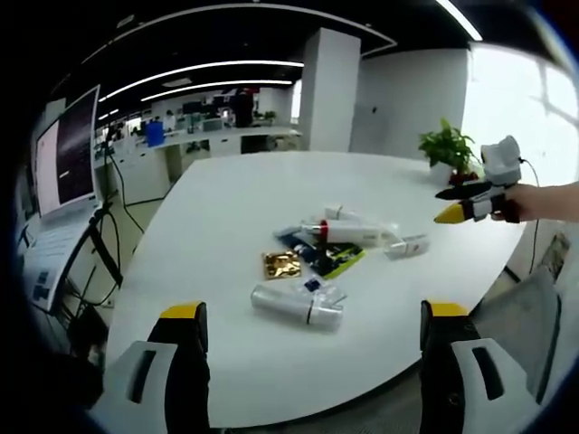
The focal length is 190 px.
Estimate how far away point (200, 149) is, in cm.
388.3
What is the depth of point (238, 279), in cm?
28.6
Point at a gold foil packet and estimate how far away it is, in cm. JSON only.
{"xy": [280, 266], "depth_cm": 31.9}
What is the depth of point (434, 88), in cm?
168.3
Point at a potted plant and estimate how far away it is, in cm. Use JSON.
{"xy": [447, 149], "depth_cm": 76.2}
